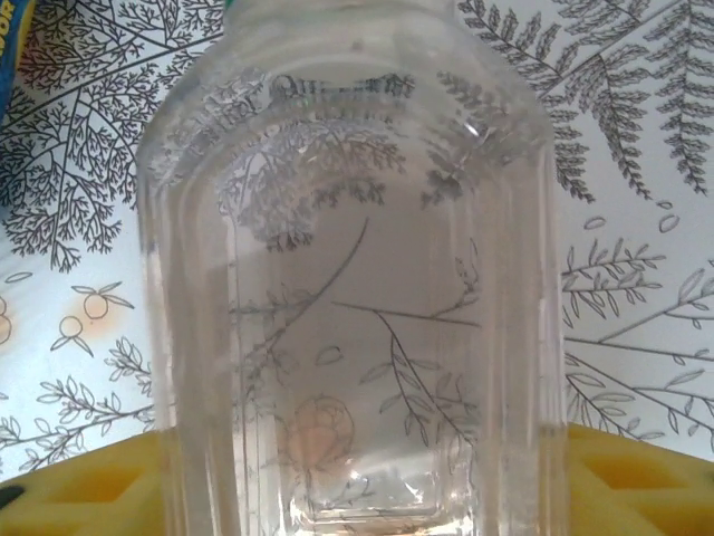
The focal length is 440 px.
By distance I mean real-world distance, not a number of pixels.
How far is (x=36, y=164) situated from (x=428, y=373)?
0.379ft

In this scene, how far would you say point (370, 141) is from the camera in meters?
0.107

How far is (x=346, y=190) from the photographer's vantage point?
0.107 m

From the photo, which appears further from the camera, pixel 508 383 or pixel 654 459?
pixel 508 383

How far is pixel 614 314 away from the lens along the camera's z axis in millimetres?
103

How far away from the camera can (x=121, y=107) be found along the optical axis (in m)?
0.111

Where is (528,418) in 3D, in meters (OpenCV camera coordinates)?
(0.040, 0.036, 0.104)

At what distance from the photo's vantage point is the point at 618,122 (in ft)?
0.334

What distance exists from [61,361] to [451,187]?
0.111 m

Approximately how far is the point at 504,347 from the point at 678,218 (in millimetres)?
51

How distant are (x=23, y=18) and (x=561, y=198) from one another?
13.6 centimetres

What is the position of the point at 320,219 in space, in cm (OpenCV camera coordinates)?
(-1.0, -1.2, 10.8)

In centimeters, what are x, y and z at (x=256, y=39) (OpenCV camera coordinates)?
(-2.6, -5.7, 10.8)

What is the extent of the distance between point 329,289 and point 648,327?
77 millimetres

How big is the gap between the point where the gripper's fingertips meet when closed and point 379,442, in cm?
1.7

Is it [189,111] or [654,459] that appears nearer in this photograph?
[654,459]

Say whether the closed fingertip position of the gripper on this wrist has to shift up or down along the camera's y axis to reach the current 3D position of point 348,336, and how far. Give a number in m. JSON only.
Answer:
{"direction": "up", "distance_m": 0.019}

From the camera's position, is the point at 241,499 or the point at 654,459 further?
the point at 241,499

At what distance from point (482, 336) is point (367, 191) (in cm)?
4.5

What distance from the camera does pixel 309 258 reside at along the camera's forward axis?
10.9cm

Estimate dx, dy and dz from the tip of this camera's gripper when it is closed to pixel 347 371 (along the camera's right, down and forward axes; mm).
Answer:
(-4, -10, 15)

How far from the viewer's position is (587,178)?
0.103 meters

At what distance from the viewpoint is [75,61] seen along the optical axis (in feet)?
0.368

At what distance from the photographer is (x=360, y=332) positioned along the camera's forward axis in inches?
4.25

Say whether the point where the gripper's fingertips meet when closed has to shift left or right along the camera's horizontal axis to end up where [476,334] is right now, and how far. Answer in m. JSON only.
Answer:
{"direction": "right", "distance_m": 0.027}
